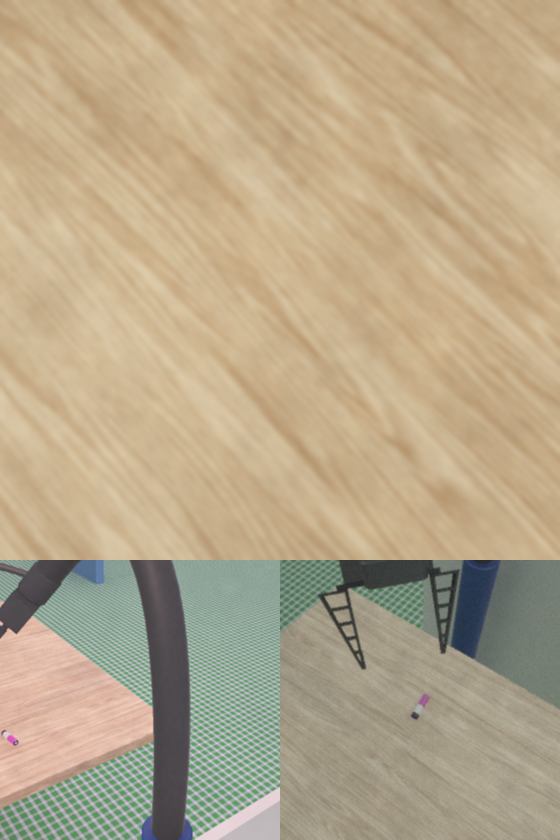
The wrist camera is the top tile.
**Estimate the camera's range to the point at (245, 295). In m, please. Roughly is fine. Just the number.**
0.38

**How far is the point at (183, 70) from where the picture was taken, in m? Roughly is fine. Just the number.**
0.43

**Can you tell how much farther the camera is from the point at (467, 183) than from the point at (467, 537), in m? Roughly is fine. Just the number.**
0.07

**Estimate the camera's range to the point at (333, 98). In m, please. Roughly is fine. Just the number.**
0.42

